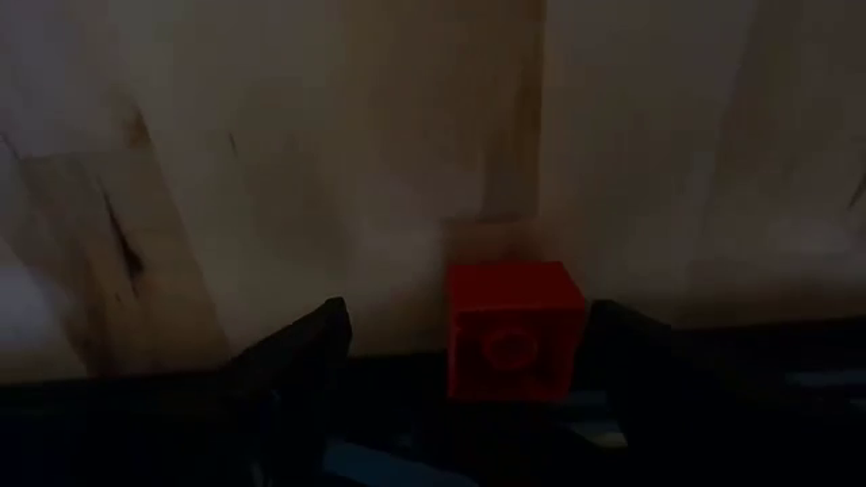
**Question:** Find the distance between the small red block located at <516, 329> and the camera. Tell me briefly.
**Answer:** About 10.7 cm from the camera.

**Question:** Where does the small red block located at <516, 329> sit laterally compared with the fingertips? Tell me briefly.
**Answer:** Around 0.9 cm right.

